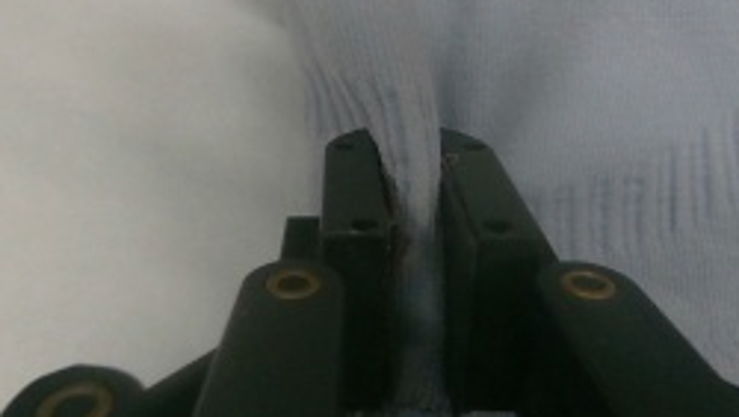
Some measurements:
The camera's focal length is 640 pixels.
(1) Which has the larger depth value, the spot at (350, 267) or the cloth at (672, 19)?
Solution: the cloth at (672, 19)
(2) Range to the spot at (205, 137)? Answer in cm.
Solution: ~14 centimeters
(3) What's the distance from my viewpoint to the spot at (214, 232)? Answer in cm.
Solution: ~13 centimeters
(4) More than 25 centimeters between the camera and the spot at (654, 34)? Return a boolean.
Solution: false
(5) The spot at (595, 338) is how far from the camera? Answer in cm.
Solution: ~6 centimeters
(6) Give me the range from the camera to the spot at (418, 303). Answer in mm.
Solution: ~91 millimeters
